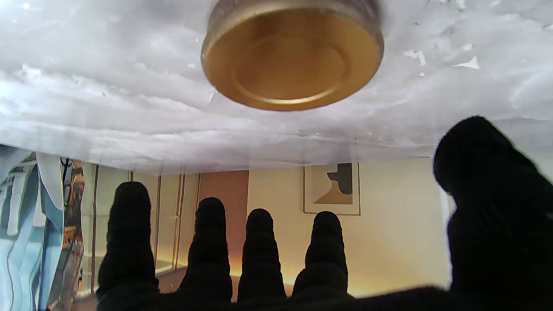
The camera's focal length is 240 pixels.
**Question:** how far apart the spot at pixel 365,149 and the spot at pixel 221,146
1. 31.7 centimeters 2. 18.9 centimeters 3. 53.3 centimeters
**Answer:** 2

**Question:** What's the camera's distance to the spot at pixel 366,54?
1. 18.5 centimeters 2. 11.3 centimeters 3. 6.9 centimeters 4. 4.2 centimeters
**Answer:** 2

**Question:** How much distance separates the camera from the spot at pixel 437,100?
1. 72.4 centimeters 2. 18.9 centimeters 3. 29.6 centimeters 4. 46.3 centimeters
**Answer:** 2

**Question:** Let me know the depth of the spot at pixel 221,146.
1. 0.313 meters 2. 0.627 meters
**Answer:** 1

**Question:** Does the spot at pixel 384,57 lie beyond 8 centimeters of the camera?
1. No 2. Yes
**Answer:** 2

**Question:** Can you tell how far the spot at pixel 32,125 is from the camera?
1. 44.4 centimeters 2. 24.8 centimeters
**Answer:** 2

